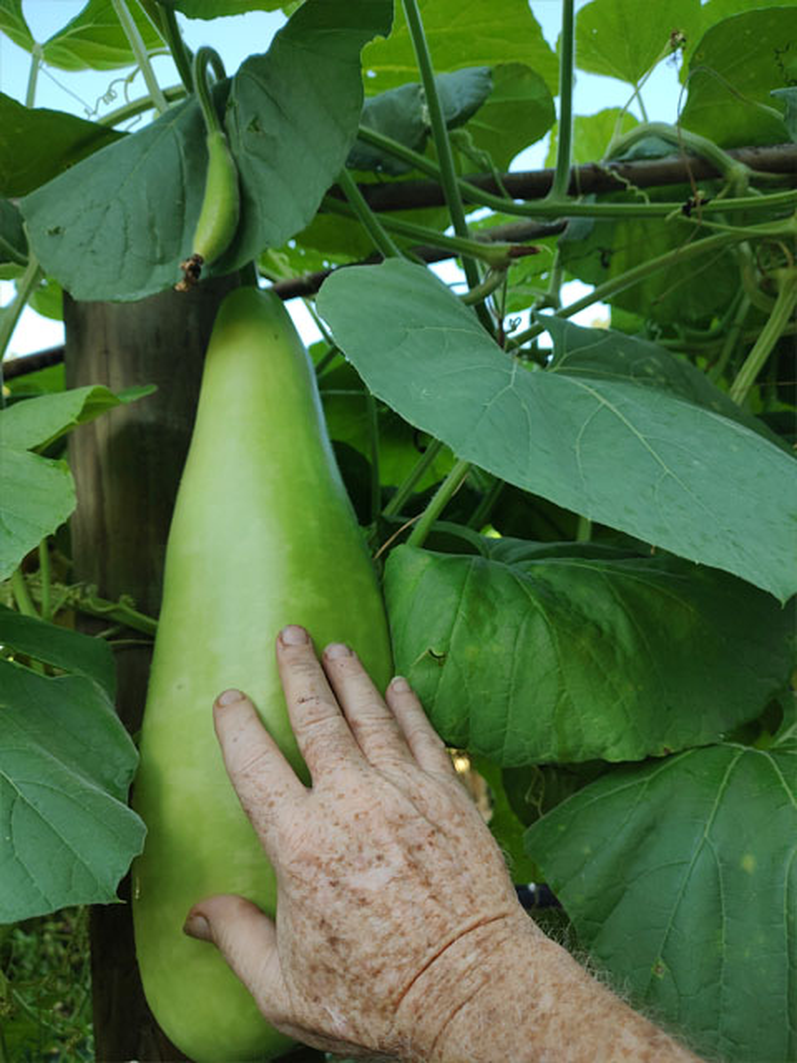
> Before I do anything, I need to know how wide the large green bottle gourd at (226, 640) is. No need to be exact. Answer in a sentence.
It's about 121mm across.
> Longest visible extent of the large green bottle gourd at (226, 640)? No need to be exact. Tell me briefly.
Around 400mm, longest side.
